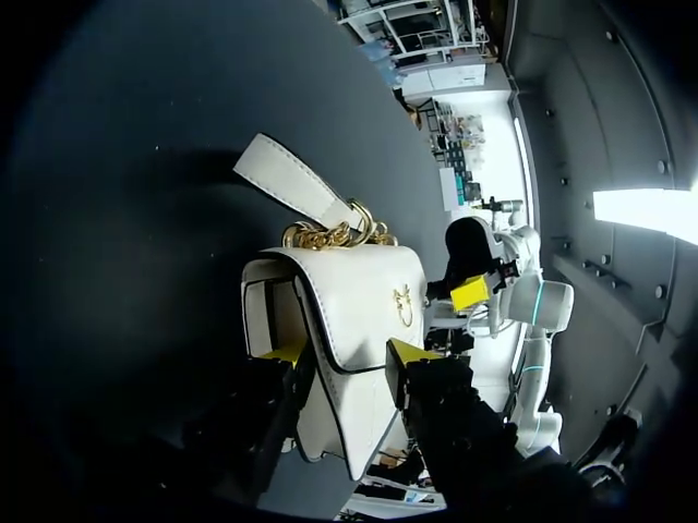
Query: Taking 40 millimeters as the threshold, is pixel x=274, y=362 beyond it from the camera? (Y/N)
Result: Y.
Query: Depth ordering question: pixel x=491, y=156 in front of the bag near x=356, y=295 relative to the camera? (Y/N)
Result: N.
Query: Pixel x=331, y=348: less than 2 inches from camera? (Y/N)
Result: N.
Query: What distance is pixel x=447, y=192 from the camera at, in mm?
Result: 1497 millimeters.
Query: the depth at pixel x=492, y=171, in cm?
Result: 431.6 centimeters.
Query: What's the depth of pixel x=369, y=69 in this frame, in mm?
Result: 319 millimeters.
